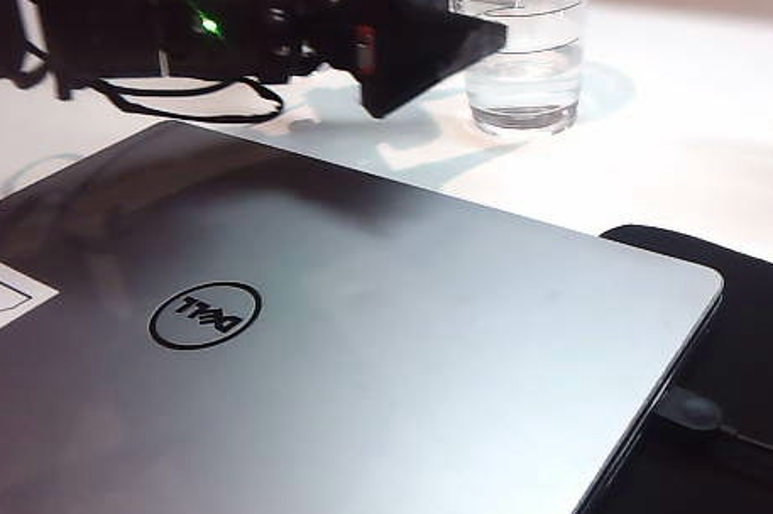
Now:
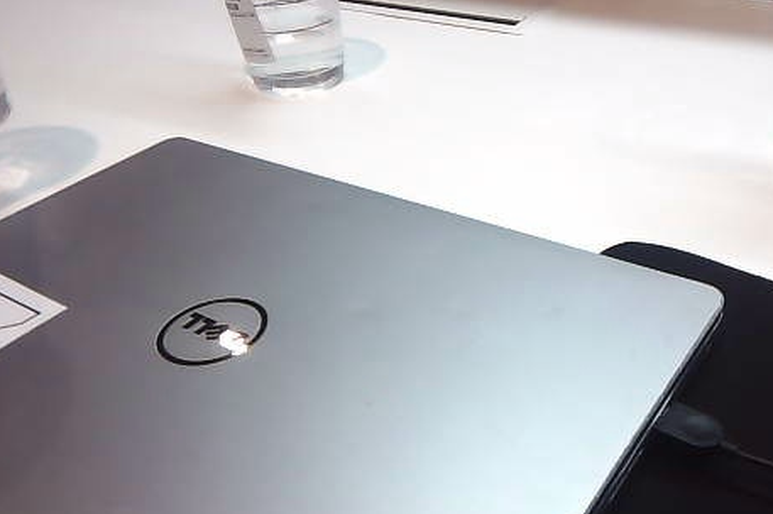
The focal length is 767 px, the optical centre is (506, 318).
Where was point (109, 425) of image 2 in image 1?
[102, 410]
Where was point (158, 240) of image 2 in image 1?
[151, 225]
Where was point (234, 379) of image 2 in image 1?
[229, 364]
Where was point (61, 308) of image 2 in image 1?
[53, 292]
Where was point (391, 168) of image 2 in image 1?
[388, 151]
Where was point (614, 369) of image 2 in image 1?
[613, 353]
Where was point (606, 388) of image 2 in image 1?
[604, 371]
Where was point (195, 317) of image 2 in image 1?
[188, 301]
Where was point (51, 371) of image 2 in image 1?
[44, 356]
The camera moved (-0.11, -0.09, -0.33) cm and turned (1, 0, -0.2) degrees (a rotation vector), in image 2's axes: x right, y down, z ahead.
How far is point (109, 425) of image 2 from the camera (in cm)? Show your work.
In image 1: (102, 410)
Lens distortion: small
Corrected for the turn = (102, 410) rotated by (-1, 0, 0.2) degrees = (101, 422)
Parallax in x = 101 - 109 = -8 px, too small to triangulate
Estimated depth ≈ 25.6 cm
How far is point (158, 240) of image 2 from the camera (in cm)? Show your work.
In image 1: (151, 225)
Lens distortion: small
Corrected for the turn = (151, 225) rotated by (-1, 0, 0.2) degrees = (152, 237)
Parallax in x = 152 - 158 = -6 px, too small to triangulate
Estimated depth ≈ 35.0 cm
